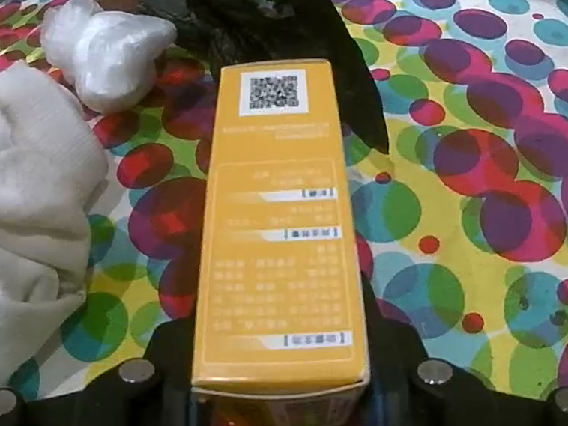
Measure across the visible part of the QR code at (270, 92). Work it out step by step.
Real span: about 1.6 cm
Endpoints: (242, 93), (305, 91)
Apparent span = sqrt((305 - 242)^2 + (93 - 91)^2) = 63 px
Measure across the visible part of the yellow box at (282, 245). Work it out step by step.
Real span: about 3.0 cm
Endpoints: (202, 245), (354, 245)
Apparent span = 354 - 202 = 152 px
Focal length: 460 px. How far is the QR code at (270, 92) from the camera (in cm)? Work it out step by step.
Depth = focal length * real span / apparent span = 460 * 1.6 / 63 = 11.7 cm
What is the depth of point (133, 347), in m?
0.128
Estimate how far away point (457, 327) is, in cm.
11.9
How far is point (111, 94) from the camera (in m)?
0.172
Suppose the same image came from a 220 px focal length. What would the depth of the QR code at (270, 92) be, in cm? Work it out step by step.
Depth = focal length * real span / apparent span = 220 * 1.6 / 63 = 5.6 cm
